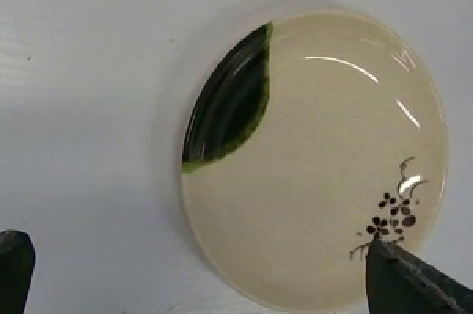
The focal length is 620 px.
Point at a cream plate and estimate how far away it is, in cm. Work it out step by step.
Position in the image: (315, 160)
Edge pixels: (204, 255), (421, 63)
Size in the image = √((421 − 204)² + (255 − 63)²) = 290 px
Actual size ≈ 15.2 cm
Depth = focal length × actual size ÷ size in the image = 620 × 15.2 ÷ 290 = 32.5 cm
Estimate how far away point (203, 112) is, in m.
0.283
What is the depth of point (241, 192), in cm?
29.7
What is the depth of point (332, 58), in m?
0.307
